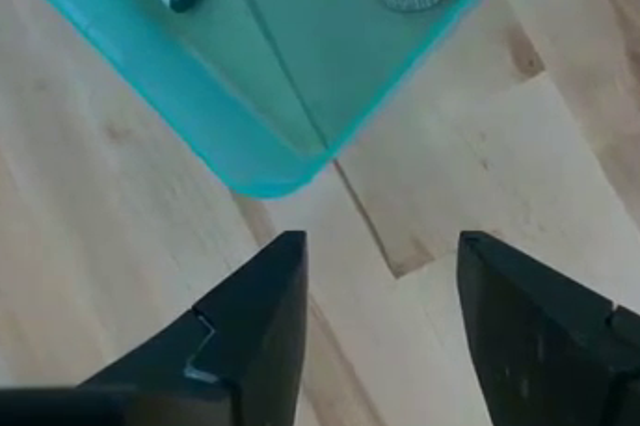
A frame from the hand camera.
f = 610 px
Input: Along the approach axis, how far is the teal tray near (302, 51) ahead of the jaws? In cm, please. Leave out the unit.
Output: 14
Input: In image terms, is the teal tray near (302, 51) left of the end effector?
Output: Yes
